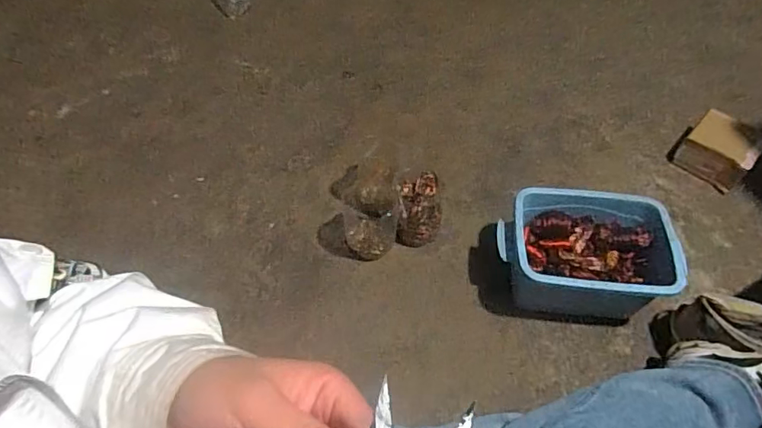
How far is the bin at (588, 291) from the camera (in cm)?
86.1
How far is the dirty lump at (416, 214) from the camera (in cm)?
98.4
